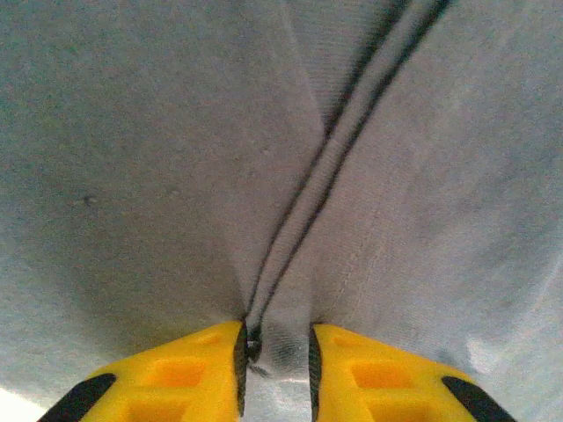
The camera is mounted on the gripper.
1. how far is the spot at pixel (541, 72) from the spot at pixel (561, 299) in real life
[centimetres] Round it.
about 10 cm
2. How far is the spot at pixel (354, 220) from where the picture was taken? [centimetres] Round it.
about 9 cm
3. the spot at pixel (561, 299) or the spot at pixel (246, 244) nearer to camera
the spot at pixel (246, 244)
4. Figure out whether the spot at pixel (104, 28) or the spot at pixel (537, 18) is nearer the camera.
the spot at pixel (104, 28)
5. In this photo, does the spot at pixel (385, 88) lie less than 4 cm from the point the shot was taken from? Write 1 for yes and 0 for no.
0
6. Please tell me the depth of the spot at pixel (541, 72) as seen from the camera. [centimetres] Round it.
about 9 cm
